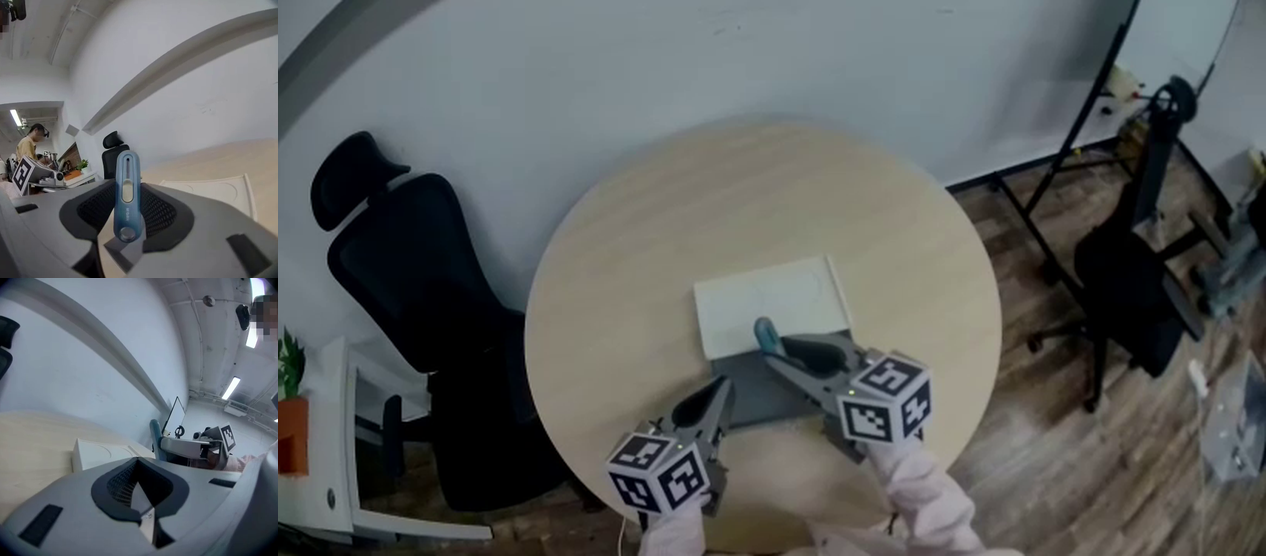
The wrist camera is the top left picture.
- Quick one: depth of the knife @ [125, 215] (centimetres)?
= 9.4
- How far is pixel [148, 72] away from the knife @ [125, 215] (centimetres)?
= 87.3
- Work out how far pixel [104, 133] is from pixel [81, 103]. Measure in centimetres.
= 65.0
